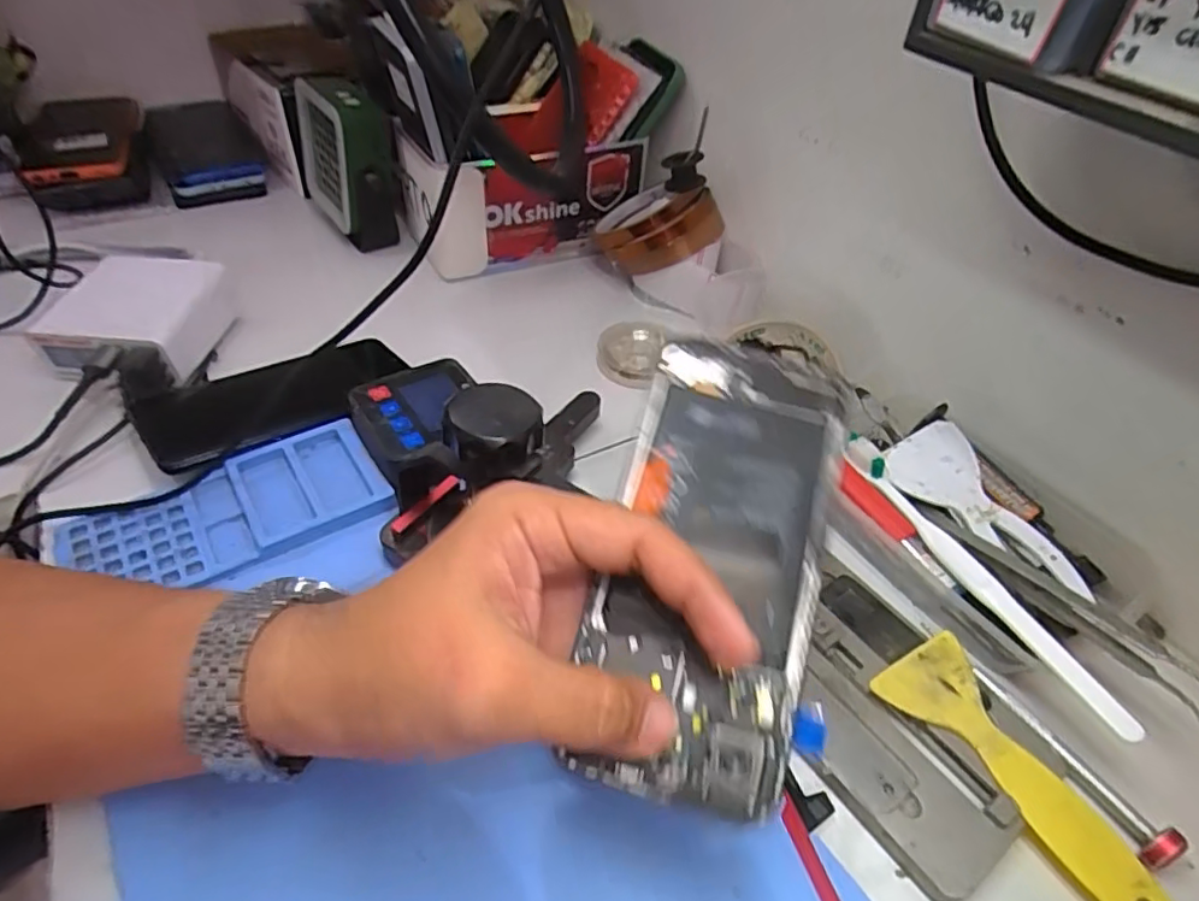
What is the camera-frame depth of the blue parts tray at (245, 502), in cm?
34.8
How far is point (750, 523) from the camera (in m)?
0.230
